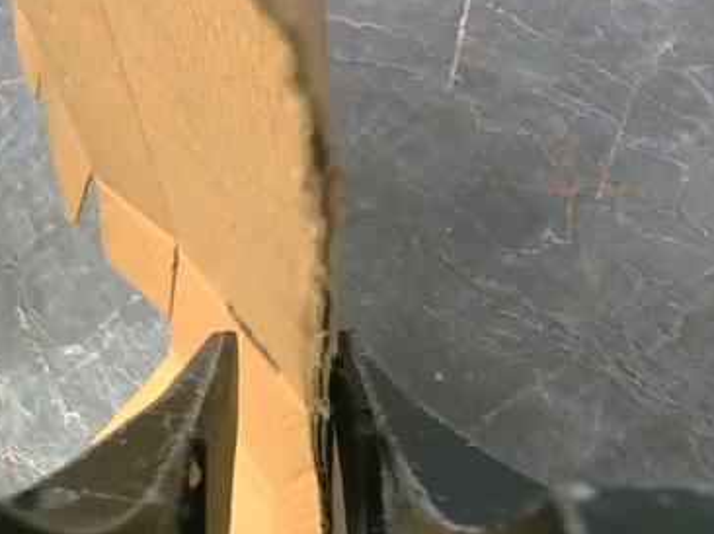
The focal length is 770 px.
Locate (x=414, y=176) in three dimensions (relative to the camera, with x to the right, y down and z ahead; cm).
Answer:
(2.4, -3.9, 32.8)

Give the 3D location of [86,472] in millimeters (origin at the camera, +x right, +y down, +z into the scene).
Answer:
(-29, 22, 81)

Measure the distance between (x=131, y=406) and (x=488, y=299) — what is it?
150 millimetres

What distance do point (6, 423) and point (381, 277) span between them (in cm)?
17.6

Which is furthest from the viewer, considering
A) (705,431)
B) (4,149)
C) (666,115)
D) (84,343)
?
(4,149)

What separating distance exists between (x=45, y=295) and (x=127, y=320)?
0.05 m

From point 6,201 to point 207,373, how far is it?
1.080 ft

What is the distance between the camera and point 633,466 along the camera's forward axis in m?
0.24

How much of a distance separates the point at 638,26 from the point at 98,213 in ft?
0.82

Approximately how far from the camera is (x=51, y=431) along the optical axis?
0.31m

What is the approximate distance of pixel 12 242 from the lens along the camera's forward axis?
0.38 m

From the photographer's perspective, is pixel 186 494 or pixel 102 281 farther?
pixel 102 281

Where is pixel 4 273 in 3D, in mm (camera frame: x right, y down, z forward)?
(-177, 3, 371)

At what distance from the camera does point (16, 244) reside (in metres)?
0.38

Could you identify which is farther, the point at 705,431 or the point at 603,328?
the point at 603,328

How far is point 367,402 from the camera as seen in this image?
107 mm

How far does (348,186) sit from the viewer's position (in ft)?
1.10

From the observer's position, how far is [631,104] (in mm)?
315

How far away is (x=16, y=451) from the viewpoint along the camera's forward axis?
0.31 m

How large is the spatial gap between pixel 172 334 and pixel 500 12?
0.21 meters

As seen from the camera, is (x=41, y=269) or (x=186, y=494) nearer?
(x=186, y=494)

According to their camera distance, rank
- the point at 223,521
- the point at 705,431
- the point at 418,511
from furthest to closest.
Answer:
the point at 705,431 > the point at 223,521 > the point at 418,511

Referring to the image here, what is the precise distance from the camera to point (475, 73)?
1.140 ft
